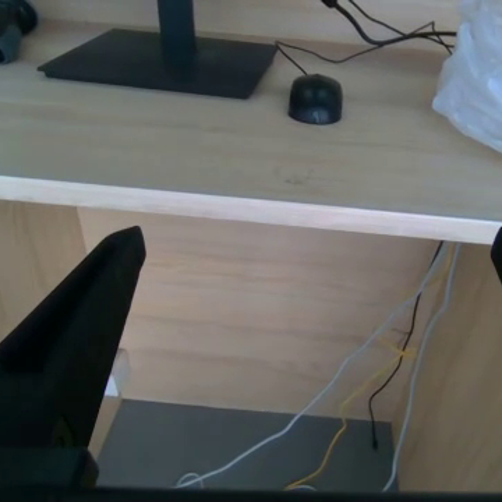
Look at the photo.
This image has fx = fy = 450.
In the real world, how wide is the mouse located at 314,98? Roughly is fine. 5 cm
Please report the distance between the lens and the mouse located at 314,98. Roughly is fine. 41 cm
